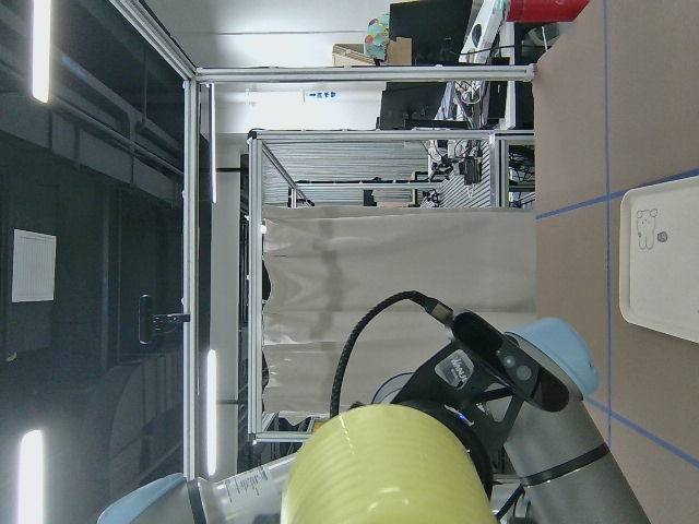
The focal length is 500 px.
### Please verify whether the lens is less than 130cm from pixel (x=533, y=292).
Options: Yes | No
No

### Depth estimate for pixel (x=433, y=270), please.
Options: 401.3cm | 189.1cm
189.1cm

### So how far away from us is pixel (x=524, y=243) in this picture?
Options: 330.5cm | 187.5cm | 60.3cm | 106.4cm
187.5cm

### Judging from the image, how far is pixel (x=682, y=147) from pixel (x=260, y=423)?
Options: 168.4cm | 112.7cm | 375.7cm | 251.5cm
168.4cm

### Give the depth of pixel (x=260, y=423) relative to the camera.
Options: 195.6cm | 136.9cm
195.6cm

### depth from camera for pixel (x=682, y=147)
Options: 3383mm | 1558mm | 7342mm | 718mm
718mm

